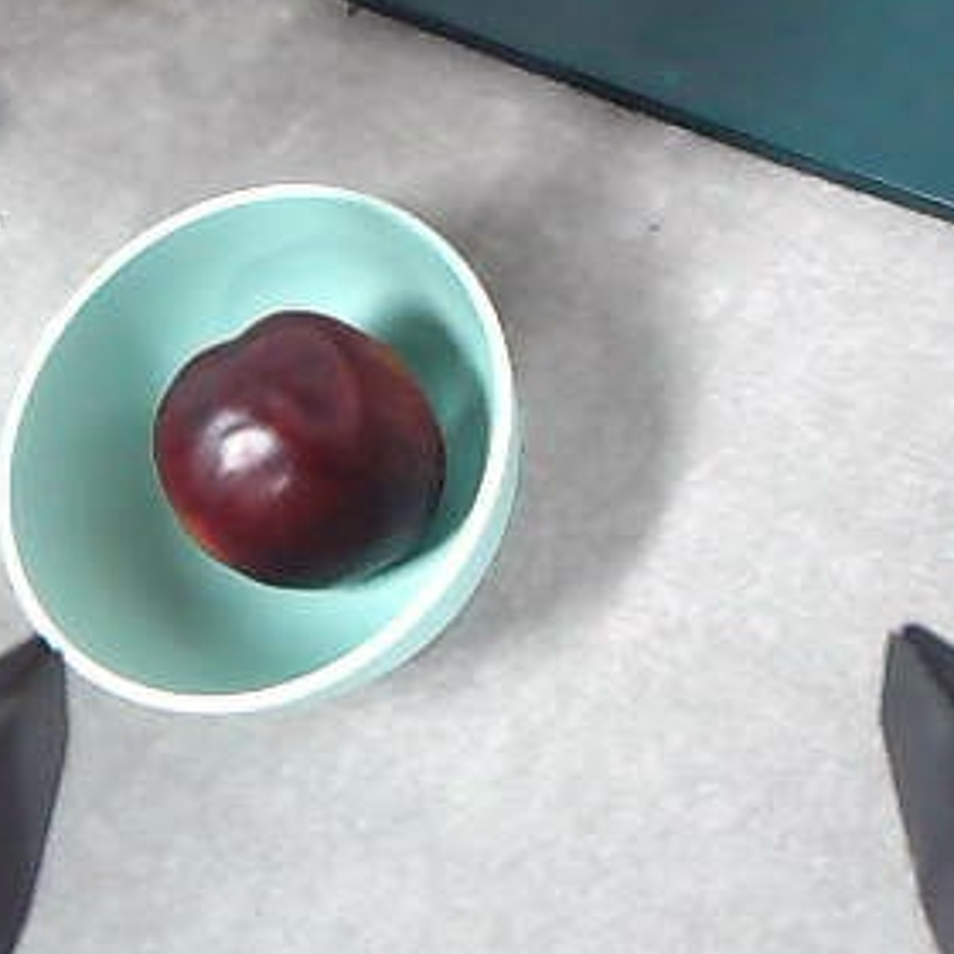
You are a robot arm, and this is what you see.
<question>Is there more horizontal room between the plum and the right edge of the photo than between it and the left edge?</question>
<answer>yes</answer>
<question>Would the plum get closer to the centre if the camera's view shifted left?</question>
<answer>yes</answer>
